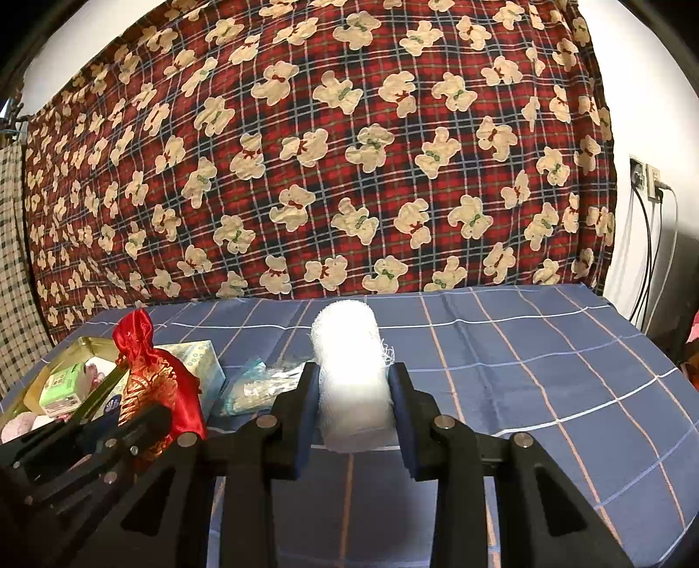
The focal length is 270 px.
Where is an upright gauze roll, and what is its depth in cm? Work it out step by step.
Location: (349, 362)
Edge pixels: (319, 379), (387, 373)
Span in pixels = √((387 - 319)² + (379 - 373)²) = 68 px
Physical span ≈ 2.9 cm
Distance from the camera = focal length × physical span / span in pixels = 270 × 2.9 / 68 = 11.5 cm
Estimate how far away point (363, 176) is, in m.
0.365
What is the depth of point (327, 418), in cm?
10.1
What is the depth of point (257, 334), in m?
0.349
